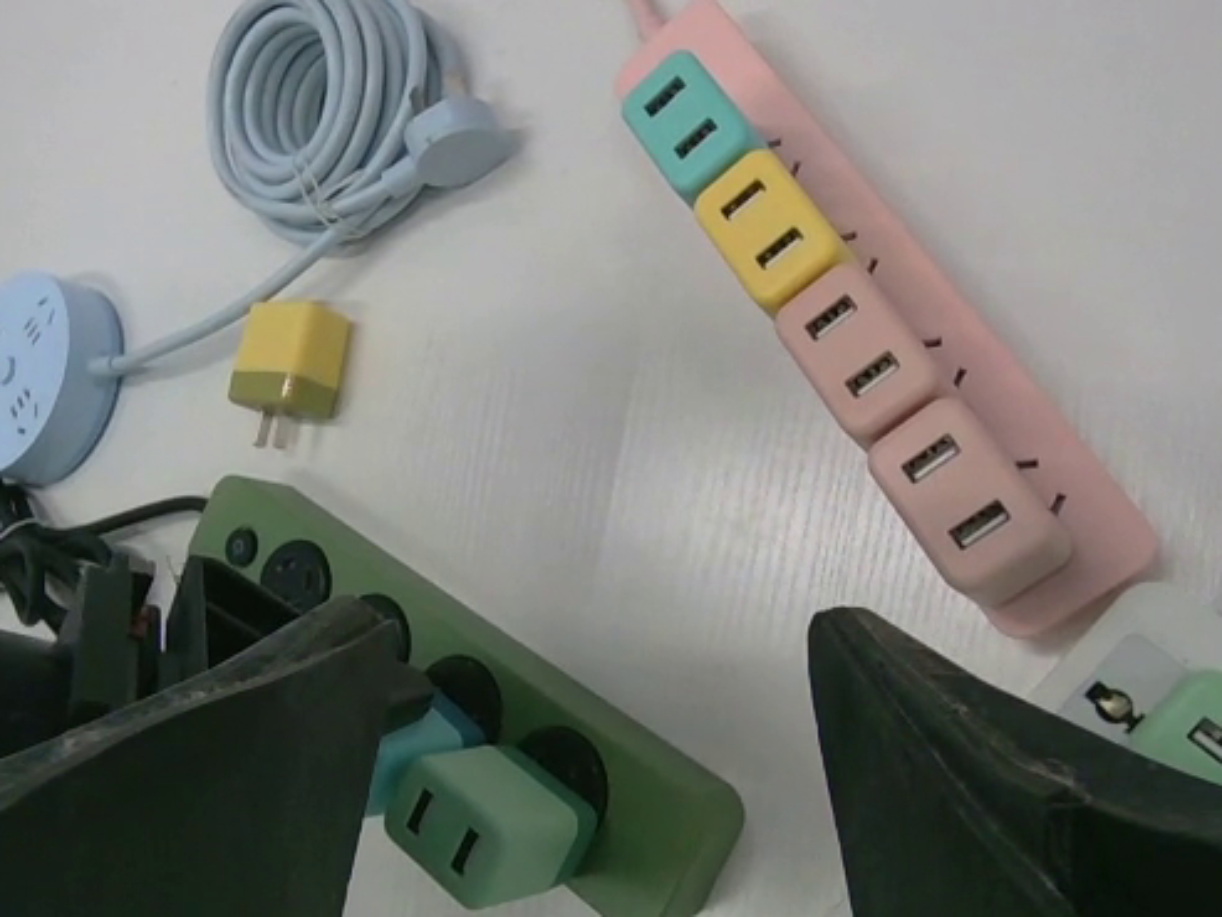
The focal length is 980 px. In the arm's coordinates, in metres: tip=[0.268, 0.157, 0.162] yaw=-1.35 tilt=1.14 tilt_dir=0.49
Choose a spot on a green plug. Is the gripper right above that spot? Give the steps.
Green plug: at (1218, 729)
Spot straight below the gripper: (872, 657)
Error right in the picture: about 0.083 m
Error up in the picture: about -0.018 m
Picture right, in the arm's axes = (cos(yaw), sin(yaw)) = (cos(-1.35), sin(-1.35)) = (0.219, -0.976)
Picture up, in the arm's axes = (-sin(yaw), cos(yaw)) = (0.976, 0.219)
Move = error right * picture right + error up * picture up = 0.083 * (0.219, -0.976) + (-0.018) * (0.976, 0.219) = (0.001, -0.085) m
New position = tip + move = (0.268, 0.157) + (0.001, -0.085) = (0.269, 0.072) m
Length of the move = sqrt(0.001^2 + (-0.085)^2) = 0.085 m
Lined up (within 0.02 m)? 0.085 >= 0.02, so no
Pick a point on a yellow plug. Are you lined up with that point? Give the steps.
Yellow plug: at (298, 343)
Spot straight below the gripper: (872, 657)
Error right in the picture: about -0.221 m
Error up in the picture: about 0.126 m
Picture right, in the arm's axes = (cos(yaw), sin(yaw)) = (cos(-1.35), sin(-1.35)) = (0.219, -0.976)
Picture up, in the arm's axes = (-sin(yaw), cos(yaw)) = (0.976, 0.219)
Move = error right * picture right + error up * picture up = -0.221 * (0.219, -0.976) + 0.126 * (0.976, 0.219) = (0.075, 0.243) m
New position = tip + move = (0.268, 0.157) + (0.075, 0.243) = (0.343, 0.400) m
Length of the move = sqrt(0.075^2 + 0.243^2) = 0.254 m
Lined up (within 0.02 m)? 0.254 >= 0.02, so no
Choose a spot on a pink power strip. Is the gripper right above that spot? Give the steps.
Pink power strip: at (1111, 544)
Spot straight below the gripper: (872, 657)
Error right in the picture: about 0.066 m
Error up in the picture: about 0.025 m
Picture right, in the arm's axes = (cos(yaw), sin(yaw)) = (cos(-1.35), sin(-1.35)) = (0.219, -0.976)
Picture up, in the arm's axes = (-sin(yaw), cos(yaw)) = (0.976, 0.219)
Move = error right * picture right + error up * picture up = 0.066 * (0.219, -0.976) + 0.025 * (0.976, 0.219) = (0.039, -0.059) m
New position = tip + move = (0.268, 0.157) + (0.039, -0.059) = (0.307, 0.098) m
Length of the move = sqrt(0.039^2 + (-0.059)^2) = 0.071 m
Lined up (within 0.02 m)? 0.071 >= 0.02, so no
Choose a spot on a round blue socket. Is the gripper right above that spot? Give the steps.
Round blue socket: at (28, 400)
Spot straight below the gripper: (872, 657)
Error right in the picture: about -0.406 m
Error up in the picture: about 0.129 m
Picture right, in the arm's axes = (cos(yaw), sin(yaw)) = (cos(-1.35), sin(-1.35)) = (0.219, -0.976)
Picture up, in the arm's axes = (-sin(yaw), cos(yaw)) = (0.976, 0.219)
Move = error right * picture right + error up * picture up = -0.406 * (0.219, -0.976) + 0.129 * (0.976, 0.219) = (0.037, 0.425) m
New position = tip + move = (0.268, 0.157) + (0.037, 0.425) = (0.305, 0.582) m
Length of the move = sqrt(0.037^2 + 0.425^2) = 0.427 m
Lined up (within 0.02 m)? 0.427 >= 0.02, so no
